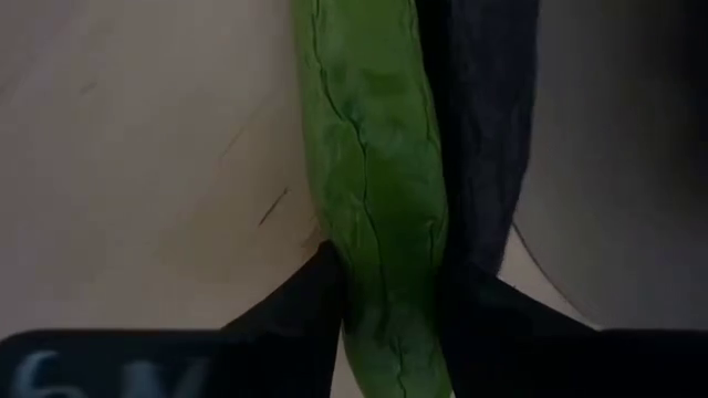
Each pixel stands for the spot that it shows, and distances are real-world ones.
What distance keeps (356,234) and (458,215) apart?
0.039 metres

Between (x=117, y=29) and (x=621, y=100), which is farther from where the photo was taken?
(x=621, y=100)

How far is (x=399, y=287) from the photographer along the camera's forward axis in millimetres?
90

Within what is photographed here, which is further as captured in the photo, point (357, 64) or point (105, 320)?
point (105, 320)

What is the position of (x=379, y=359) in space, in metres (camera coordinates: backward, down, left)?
(-0.095, 0.042, -0.006)

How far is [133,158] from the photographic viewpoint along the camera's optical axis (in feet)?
0.344

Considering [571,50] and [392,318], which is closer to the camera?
[392,318]

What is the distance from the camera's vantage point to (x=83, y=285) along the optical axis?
0.106 m

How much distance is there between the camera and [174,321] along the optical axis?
117 mm

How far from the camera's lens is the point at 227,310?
0.122 metres

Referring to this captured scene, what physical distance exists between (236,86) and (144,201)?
4.5cm

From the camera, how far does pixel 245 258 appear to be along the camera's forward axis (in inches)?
4.76

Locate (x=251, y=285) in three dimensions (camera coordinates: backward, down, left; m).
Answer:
(-0.123, 0.029, 0.036)

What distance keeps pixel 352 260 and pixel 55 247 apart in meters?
0.087

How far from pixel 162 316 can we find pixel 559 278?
170 mm

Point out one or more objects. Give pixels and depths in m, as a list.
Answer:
- green cucumber (371, 176): 0.086 m

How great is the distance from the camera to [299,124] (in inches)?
4.69

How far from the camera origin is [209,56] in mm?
107
